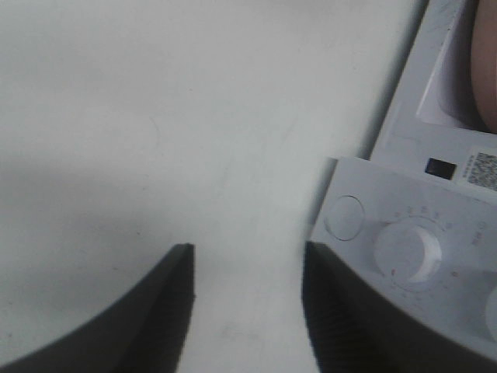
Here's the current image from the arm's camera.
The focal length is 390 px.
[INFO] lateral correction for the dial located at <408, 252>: Right
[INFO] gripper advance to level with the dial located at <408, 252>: 105 mm
